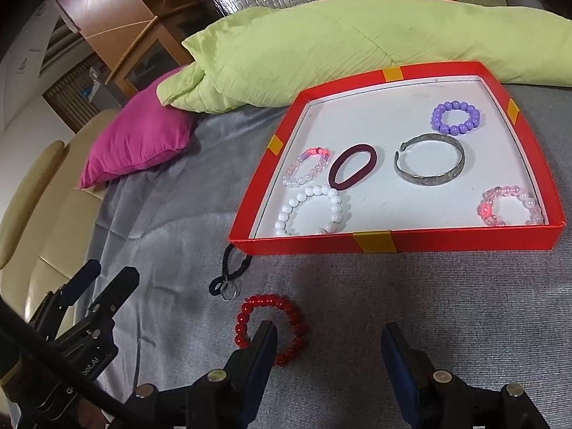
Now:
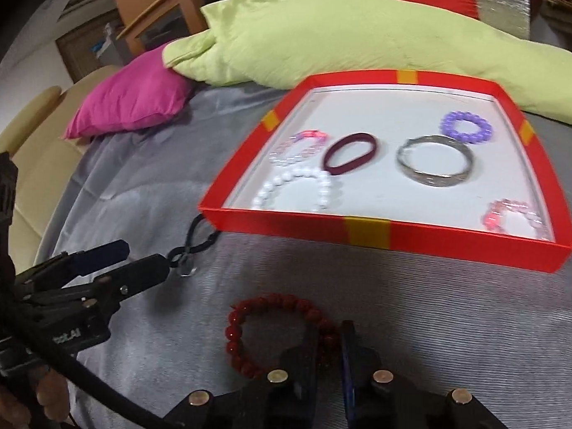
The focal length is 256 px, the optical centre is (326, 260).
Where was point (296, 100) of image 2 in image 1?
[295, 120]
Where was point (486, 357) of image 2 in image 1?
[490, 336]
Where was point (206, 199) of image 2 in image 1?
[234, 231]
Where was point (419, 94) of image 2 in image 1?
[408, 89]
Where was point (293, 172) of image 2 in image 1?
[305, 193]
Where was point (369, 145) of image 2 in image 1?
[368, 155]
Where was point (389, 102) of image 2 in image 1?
[381, 104]
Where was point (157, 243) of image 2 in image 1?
[196, 275]
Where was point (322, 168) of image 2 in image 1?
[330, 185]
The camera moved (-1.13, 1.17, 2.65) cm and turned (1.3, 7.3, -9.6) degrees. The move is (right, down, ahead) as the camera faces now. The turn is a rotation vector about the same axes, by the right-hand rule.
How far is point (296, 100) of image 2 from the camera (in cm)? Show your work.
Match in image 1: (295, 120)
Lens distortion: too large to triangulate
Depth by eye ≈ 28.0 cm
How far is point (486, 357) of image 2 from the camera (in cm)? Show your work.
Match in image 1: (490, 336)
Lens distortion: too large to triangulate
Depth by eye ≈ 10.6 cm
